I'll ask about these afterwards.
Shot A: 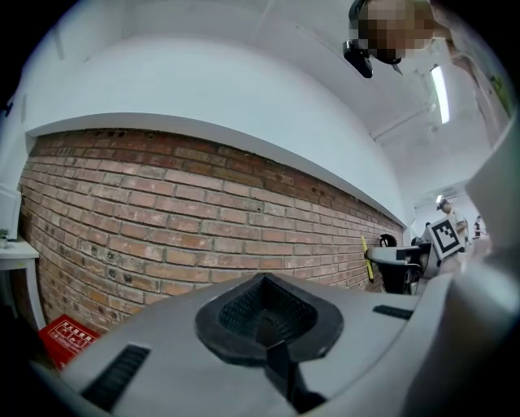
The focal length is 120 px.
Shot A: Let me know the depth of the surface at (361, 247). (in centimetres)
81.1 cm.
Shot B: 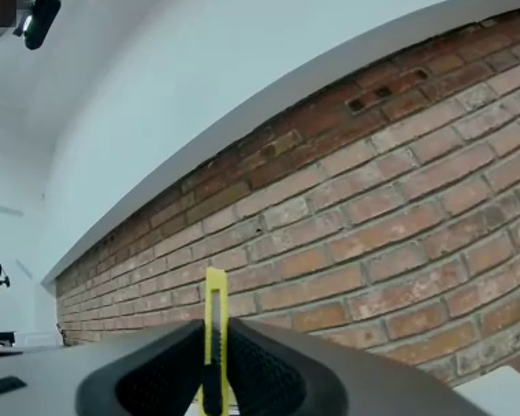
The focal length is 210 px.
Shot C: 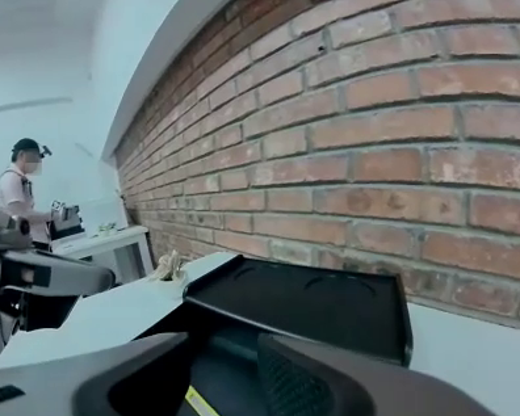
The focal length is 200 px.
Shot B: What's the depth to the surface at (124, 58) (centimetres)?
104.9 cm.
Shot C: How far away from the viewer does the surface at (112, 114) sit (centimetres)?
87.8 cm.
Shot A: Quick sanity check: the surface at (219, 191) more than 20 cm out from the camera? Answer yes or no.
Yes.
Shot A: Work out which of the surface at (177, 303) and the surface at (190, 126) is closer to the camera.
The surface at (177, 303).
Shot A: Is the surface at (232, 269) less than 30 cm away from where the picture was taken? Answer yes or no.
No.
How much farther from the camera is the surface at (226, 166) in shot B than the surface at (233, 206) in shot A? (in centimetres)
10.8 cm.
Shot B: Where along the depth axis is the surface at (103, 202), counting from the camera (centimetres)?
64.5 cm.
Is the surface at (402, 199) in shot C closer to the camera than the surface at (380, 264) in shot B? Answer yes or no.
Yes.
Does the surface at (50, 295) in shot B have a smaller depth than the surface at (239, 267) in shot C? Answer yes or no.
No.
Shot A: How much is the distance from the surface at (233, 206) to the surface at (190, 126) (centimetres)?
35.5 cm.
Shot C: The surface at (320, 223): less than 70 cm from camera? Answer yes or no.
Yes.
